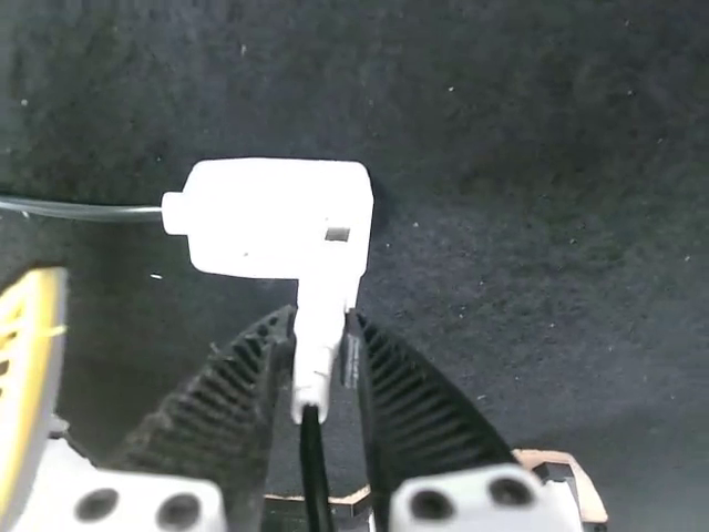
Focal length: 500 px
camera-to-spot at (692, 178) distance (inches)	5.7
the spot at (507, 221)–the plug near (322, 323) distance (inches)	2.8
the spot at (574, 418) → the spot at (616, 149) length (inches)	4.9
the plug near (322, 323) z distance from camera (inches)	4.7
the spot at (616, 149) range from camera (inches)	5.5
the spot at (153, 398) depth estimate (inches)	7.9
